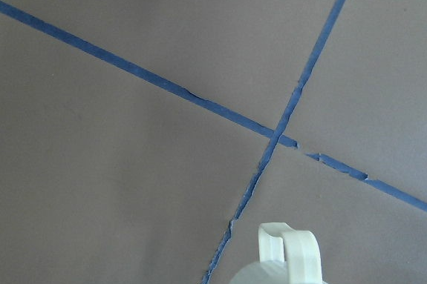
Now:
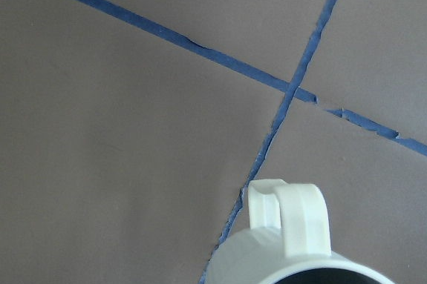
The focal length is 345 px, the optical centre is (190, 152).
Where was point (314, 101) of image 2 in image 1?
[295, 147]
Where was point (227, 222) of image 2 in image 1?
[217, 250]
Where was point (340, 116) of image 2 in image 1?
[317, 159]
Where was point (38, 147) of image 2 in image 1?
[52, 180]
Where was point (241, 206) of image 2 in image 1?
[230, 236]
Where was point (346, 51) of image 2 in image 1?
[323, 105]
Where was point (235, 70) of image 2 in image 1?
[228, 118]
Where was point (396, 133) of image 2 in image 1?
[366, 176]
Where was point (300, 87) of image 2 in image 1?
[283, 134]
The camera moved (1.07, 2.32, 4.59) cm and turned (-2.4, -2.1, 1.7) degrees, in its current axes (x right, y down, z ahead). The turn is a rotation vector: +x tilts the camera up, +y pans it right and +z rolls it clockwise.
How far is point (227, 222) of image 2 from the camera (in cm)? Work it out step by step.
In image 1: (217, 250)
Lens distortion: small
Without the rotation = (217, 250) rotated by (2.4, 2.1, -1.7) degrees = (232, 234)
Parallax in y = 234 - 222 = 12 px
Pixels from centre = 234 - 152 = 82 px
Depth = (focal length * move down - pixels from centre * move ahead) / parallax = (345 * 2.32 - 82 * 4.59) / 12 = (800.4 - 376.38) / 12 = 424.02 / 12 = 35.3 cm
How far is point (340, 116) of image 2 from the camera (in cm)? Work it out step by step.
In image 1: (317, 159)
Lens distortion: small
Without the rotation = (317, 159) rotated by (2.4, 2.1, -1.7) degrees = (332, 141)
Parallax in y = 141 - 116 = 25 px
Pixels from centre = 141 - 152 = -11 px
Depth = (focal length * move down - pixels from centre * move ahead) / parallax = (345 * 2.32 - (-11) * 4.59) / 25 = (800.4 - (-50.49)) / 25 = 850.89 / 25 = 34.0 cm
